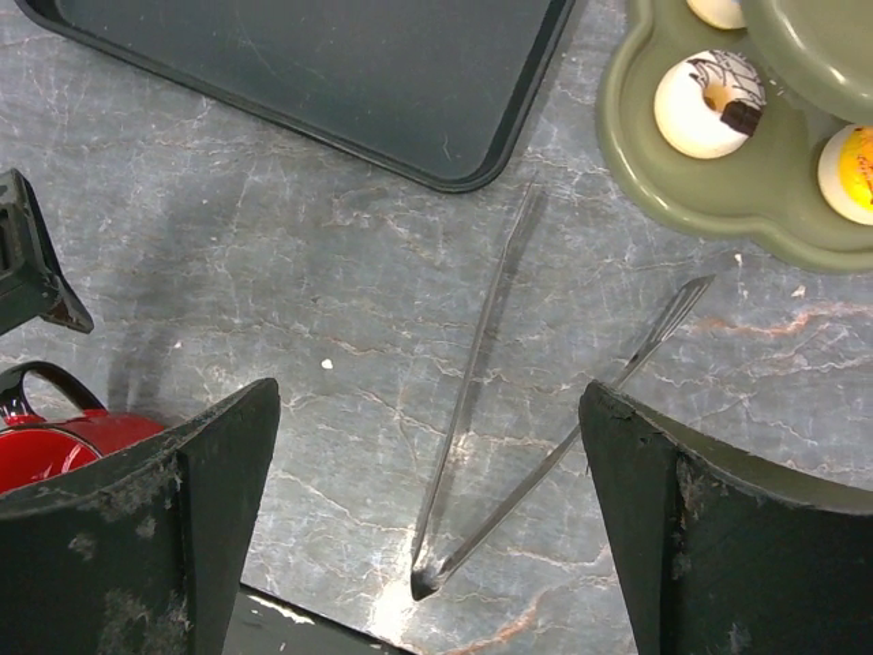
Pushing a blind up over this picture from the bottom, which disappears first: the white iced doughnut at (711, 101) or the red mug?
The red mug.
In standard image pixel coordinates, would the check x(the white iced doughnut) < x(the red mug) pass?
No.
Suppose a hand passes sideways just in front of the lens, blocking the red mug earlier than the white iced doughnut. From which side, right or left, did it enter?
Left.
If a horizontal line swept up the image from its bottom edge, which would it touch first, the red mug or the white iced doughnut?
The red mug.
